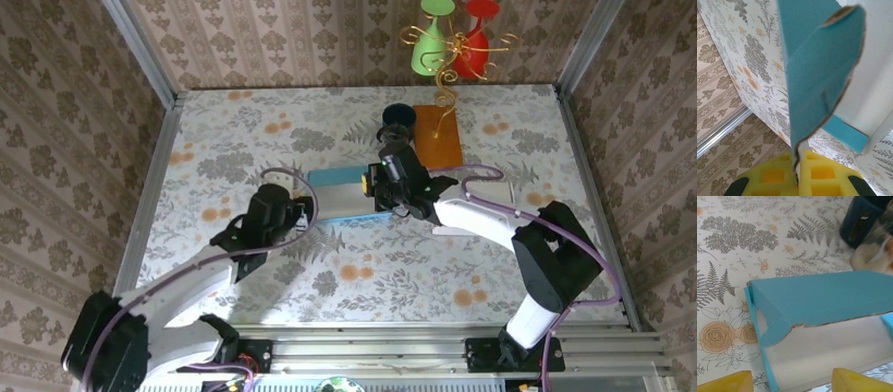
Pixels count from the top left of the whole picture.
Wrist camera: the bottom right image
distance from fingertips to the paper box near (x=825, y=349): 16.2 cm
